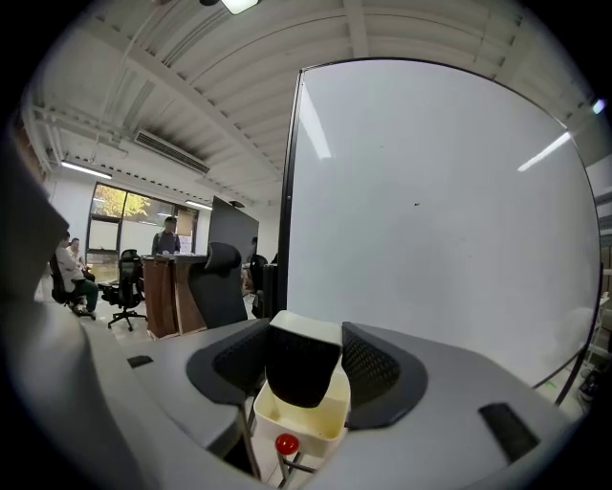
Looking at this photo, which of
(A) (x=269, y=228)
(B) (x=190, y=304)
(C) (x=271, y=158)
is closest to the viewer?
(B) (x=190, y=304)

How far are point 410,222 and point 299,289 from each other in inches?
7.86

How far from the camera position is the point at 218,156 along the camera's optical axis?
7.828 feet

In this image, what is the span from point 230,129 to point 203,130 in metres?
0.570

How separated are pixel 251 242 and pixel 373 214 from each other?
2.101 metres

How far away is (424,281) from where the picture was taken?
16.9 cm

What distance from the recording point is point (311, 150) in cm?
24.6

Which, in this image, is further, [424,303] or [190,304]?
[190,304]

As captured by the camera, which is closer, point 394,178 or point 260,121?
point 394,178

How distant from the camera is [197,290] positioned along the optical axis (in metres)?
0.589

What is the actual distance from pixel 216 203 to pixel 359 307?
5.711 ft

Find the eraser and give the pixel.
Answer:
[298,368]

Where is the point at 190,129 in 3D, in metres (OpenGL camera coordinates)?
(-1.856, 1.824, -1.562)

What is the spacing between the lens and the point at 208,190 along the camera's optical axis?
3.600m

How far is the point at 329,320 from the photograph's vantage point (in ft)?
0.693

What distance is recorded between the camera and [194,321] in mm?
1423

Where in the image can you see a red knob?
(285, 444)

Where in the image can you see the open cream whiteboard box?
(320, 426)

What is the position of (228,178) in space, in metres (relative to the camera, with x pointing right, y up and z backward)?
(-2.029, 1.680, -3.267)

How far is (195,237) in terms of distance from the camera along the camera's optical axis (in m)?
3.794
